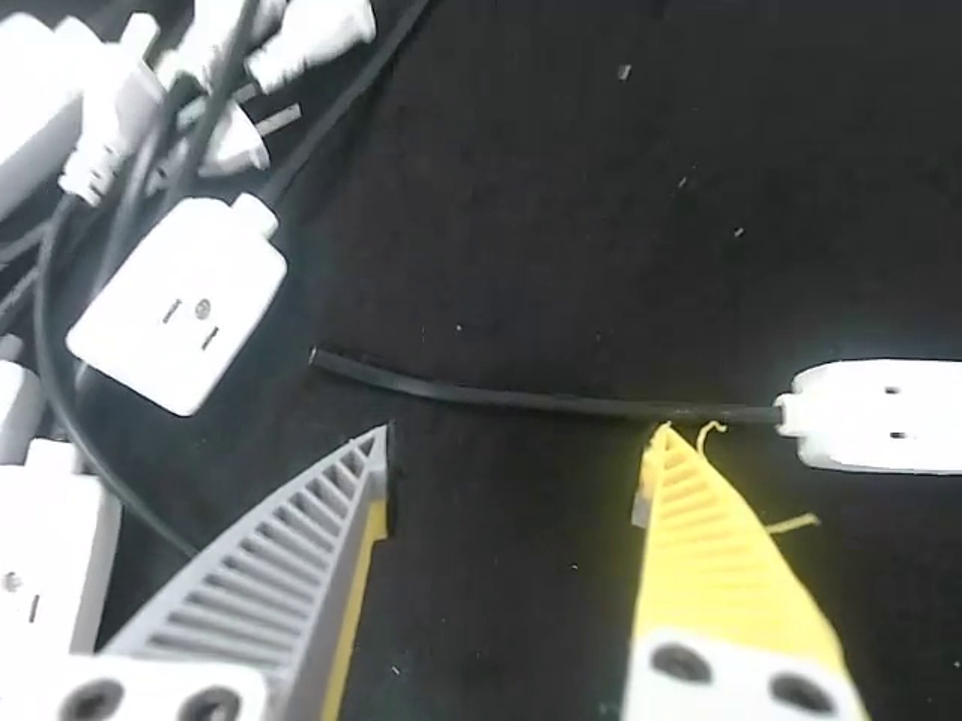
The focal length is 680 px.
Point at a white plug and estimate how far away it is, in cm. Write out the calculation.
Pixel: (182, 307)
Edge pixels: (124, 384), (256, 198)
Span in the image = sqrt((256 - 124)^2 + (384 - 198)^2) = 228 px
Physical span ≈ 5.7 cm
Depth = focal length * physical span / span in the image = 680 * 5.7 / 228 = 17.0 cm
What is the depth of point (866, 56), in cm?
23.1
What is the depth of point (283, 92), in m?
0.204
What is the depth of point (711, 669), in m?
0.072
